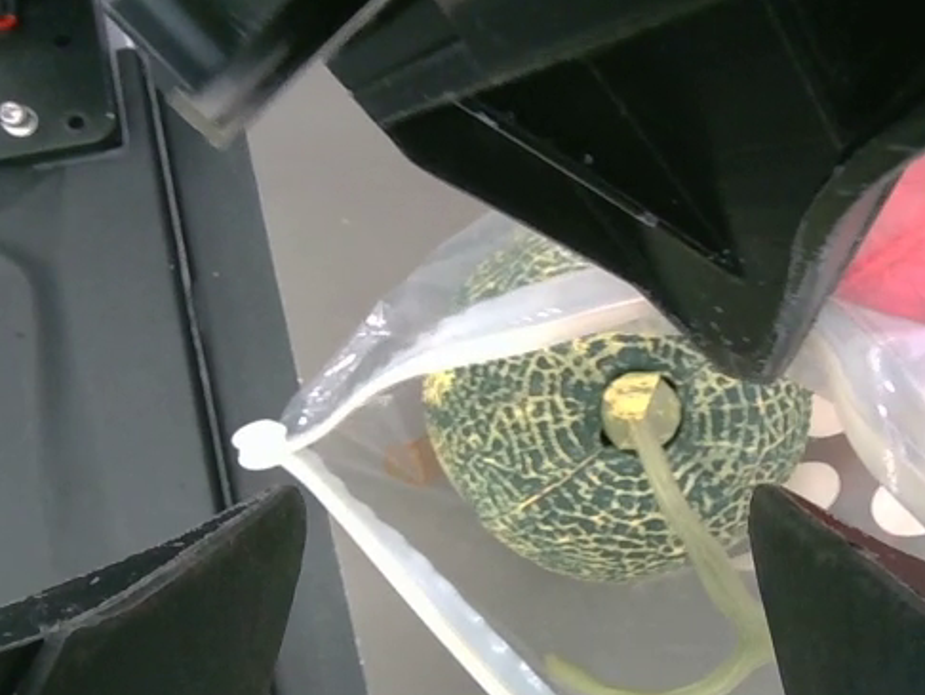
Determine whether the gripper is lined up with the dark green netted pumpkin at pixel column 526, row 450 to a tolerance of 50 mm.
Options: No | Yes
Answer: Yes
How far should the end effector advance along its axis to be level with the dark green netted pumpkin?
Options: 21 mm | 36 mm
Answer: 36 mm
